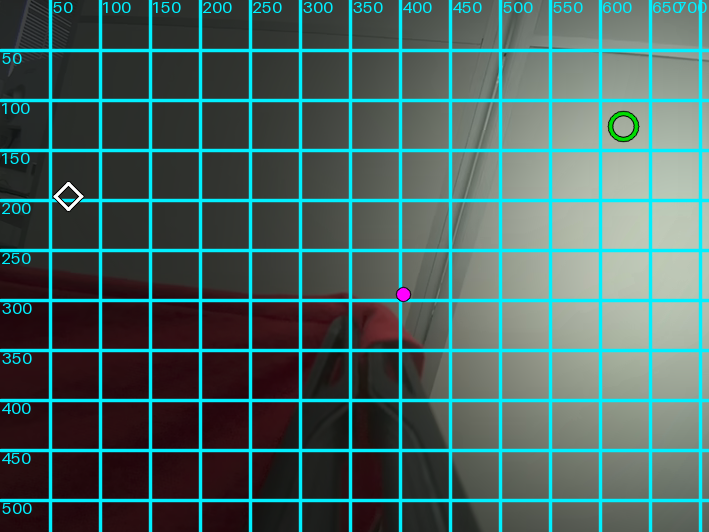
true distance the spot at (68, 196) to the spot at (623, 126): 1109 mm.
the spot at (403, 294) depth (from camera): 712 mm.
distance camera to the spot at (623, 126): 629 mm.
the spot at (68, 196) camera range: 1015 mm.
